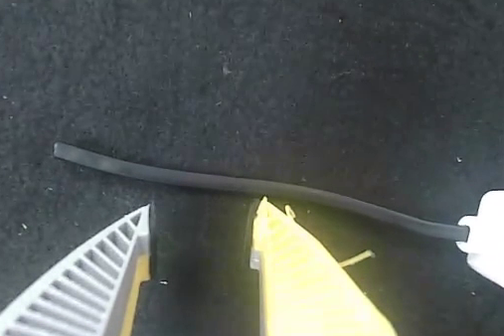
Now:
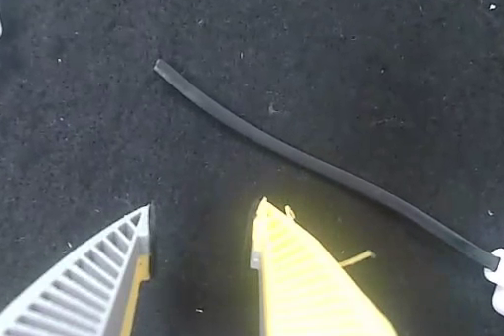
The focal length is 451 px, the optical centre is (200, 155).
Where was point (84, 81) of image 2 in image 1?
[25, 54]
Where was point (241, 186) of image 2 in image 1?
[198, 152]
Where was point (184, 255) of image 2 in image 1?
hidden
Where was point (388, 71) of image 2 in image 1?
[346, 20]
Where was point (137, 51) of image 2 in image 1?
[79, 18]
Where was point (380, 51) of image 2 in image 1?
out of view
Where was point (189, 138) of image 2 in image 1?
[141, 107]
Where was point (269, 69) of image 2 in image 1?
[221, 27]
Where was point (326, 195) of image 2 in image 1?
[288, 155]
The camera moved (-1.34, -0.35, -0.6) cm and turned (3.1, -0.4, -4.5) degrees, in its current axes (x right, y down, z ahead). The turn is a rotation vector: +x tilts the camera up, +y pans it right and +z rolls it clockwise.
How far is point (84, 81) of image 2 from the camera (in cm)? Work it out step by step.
Match in image 1: (25, 54)
Lens distortion: small
Corrected for the turn = (25, 54) rotated by (-3.1, 0.4, 4.5) degrees = (38, 67)
Shift in x = 38 - 84 = -46 px
Pixels from centre = 38 - 200 = -162 px
Depth = (focal length × move right - pixels from centre × move ahead) / shift = (451 × (-1.34) - (-162) × (-0.6)) / (-46) = (-604.34 - 97.2) / (-46) = -701.54 / (-46) = 15.3 cm
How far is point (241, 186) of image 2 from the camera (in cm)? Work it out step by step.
Match in image 1: (198, 152)
Lens distortion: small
Corrected for the turn = (198, 152) rotated by (-3.1, 0.4, 4.5) degrees = (200, 176)
Shift in x = 200 - 241 = -41 px
Pixels from centre = 200 - 200 = 0 px
Depth = (focal length × move right - pixels from centre × move ahead) / shift = (451 × (-1.34) - 0 × (-0.6)) / (-41) = (-604.34 - 0) / (-41) = -604.34 / (-41) = 14.7 cm
